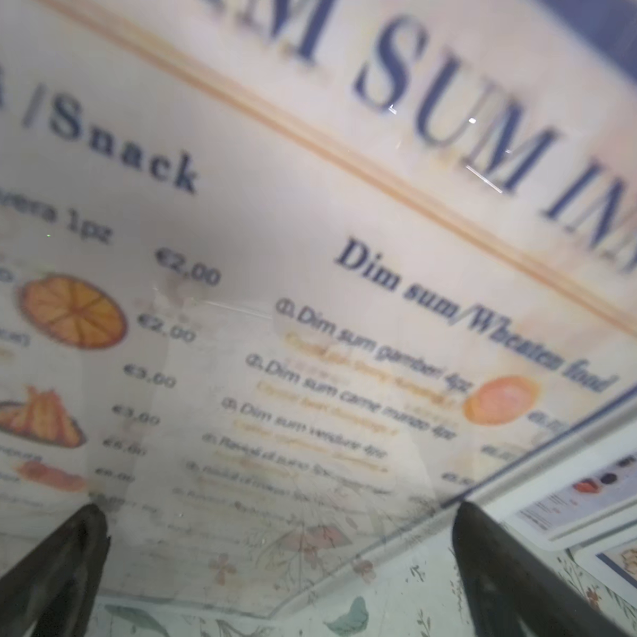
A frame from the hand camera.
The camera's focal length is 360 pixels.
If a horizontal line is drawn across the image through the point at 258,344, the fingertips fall below it.
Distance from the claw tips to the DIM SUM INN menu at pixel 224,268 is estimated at 0.070 m.
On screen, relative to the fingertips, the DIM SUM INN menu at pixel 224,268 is higher.
